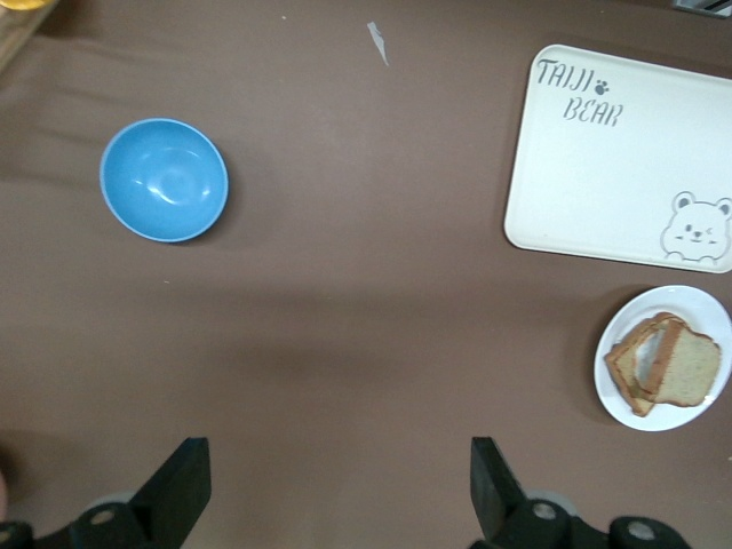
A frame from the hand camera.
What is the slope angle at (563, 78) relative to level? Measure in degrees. 1 degree
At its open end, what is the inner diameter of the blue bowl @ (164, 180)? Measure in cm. 13 cm
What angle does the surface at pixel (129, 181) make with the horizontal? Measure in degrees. 40 degrees
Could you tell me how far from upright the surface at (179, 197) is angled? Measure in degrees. 88 degrees
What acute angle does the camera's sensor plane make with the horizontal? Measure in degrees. 11 degrees
